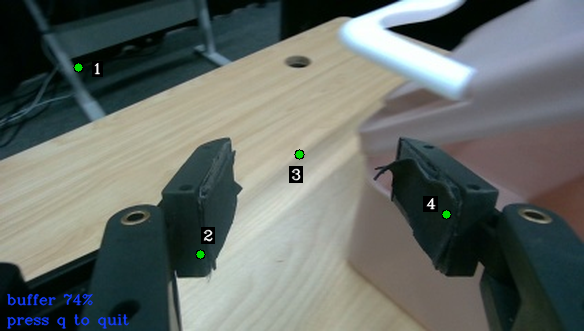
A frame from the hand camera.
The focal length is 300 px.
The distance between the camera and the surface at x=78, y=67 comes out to 175.8 cm.
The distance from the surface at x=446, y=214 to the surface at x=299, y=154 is 32.0 cm.
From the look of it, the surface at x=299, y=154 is 39.5 cm from the camera.
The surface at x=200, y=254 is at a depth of 8.0 cm.
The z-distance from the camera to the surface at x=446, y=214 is 7.8 cm.
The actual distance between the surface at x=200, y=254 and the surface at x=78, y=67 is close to 217.1 cm.
